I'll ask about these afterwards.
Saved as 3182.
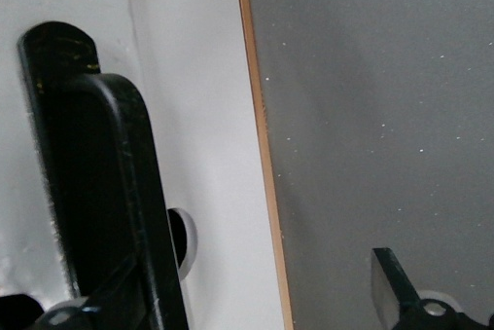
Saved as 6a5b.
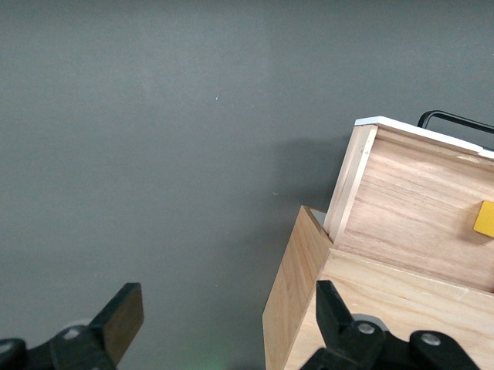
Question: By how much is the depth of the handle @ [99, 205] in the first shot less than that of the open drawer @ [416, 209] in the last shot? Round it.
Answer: 12 inches.

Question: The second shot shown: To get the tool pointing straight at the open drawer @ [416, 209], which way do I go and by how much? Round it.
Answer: Right: 10 inches, then up: 0 inches.

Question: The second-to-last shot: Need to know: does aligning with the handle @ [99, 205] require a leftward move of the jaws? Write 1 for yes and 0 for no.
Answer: 1

